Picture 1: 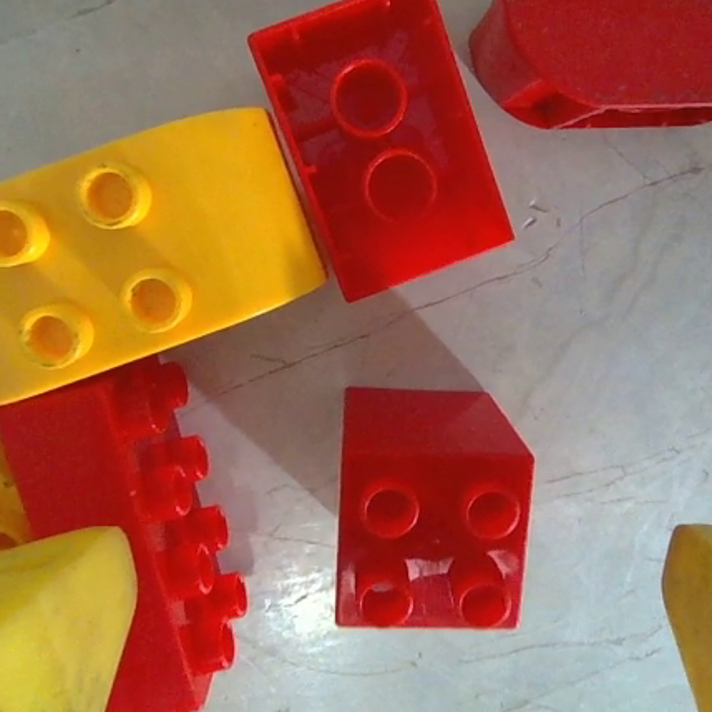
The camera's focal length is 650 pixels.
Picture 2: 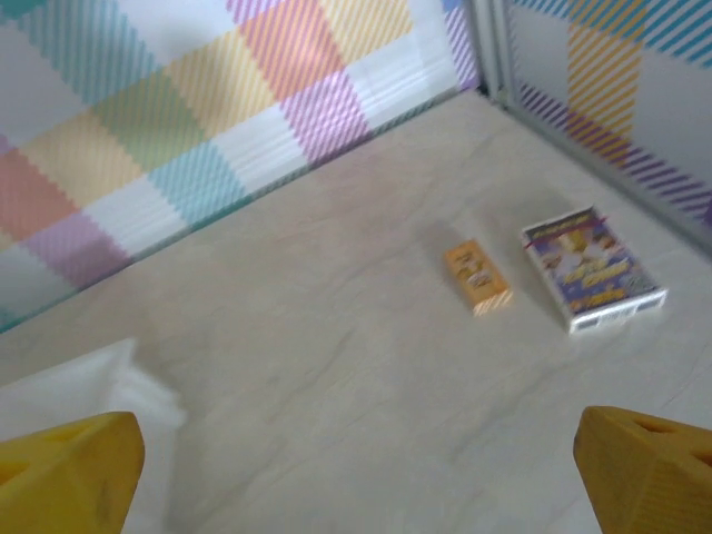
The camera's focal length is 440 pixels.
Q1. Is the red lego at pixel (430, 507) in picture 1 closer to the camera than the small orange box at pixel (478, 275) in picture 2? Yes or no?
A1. yes

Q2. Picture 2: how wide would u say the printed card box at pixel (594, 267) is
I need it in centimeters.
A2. 6.0

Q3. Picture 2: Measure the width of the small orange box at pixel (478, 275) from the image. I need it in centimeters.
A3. 3.2

